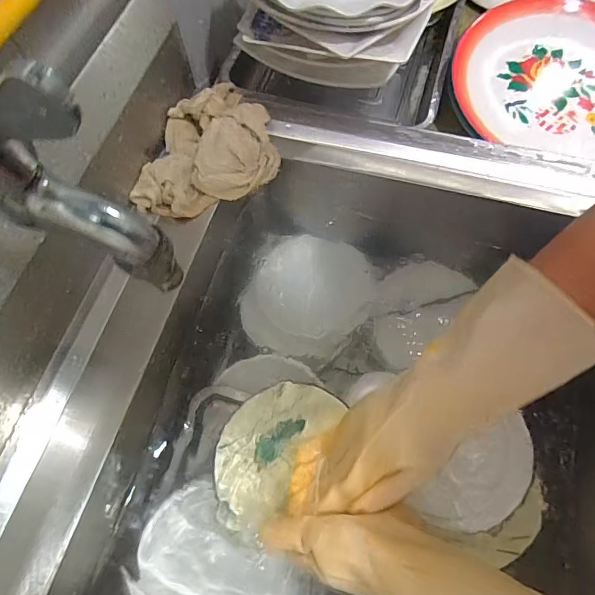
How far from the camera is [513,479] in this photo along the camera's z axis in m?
0.414

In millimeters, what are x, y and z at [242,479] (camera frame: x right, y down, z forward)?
(-58, 190, 429)

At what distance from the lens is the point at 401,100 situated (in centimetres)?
59.0

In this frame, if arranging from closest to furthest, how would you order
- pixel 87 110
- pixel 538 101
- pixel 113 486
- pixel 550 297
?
pixel 550 297 < pixel 87 110 < pixel 113 486 < pixel 538 101

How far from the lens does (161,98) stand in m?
0.444

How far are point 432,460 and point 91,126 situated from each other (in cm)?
40.4

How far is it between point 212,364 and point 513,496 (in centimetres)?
34.2

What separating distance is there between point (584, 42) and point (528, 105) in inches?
4.38

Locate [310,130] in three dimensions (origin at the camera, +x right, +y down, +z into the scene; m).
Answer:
(0.015, -0.193, 0.476)

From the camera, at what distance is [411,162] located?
46.3cm

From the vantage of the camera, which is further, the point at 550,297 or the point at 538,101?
the point at 538,101

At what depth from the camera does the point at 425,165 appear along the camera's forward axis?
18.16 inches

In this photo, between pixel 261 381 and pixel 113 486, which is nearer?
pixel 113 486

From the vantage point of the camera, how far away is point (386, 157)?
0.466 meters

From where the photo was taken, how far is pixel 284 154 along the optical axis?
0.471m

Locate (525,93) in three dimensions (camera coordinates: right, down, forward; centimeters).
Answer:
(30.1, -26.9, 54.3)

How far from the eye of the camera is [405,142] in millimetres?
469

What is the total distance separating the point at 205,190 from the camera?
436mm

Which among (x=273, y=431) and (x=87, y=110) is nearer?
(x=87, y=110)

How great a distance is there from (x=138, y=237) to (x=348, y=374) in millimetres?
355

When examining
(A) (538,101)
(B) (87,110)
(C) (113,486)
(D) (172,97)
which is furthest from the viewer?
(A) (538,101)

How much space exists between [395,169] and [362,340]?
0.198 meters

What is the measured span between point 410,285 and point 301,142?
0.736 ft
